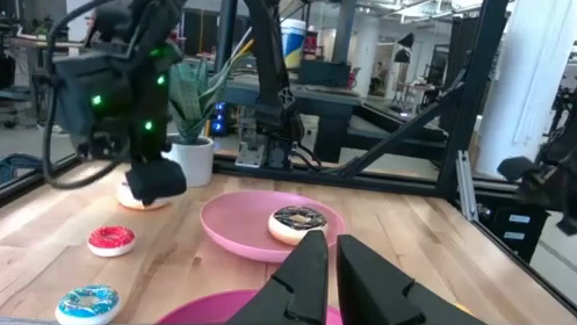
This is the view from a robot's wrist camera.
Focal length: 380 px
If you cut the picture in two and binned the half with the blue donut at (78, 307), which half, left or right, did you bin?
left

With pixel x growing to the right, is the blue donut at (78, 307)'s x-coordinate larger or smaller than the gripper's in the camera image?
smaller

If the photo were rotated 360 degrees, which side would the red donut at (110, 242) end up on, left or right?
left

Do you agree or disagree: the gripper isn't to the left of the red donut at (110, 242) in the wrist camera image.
agree

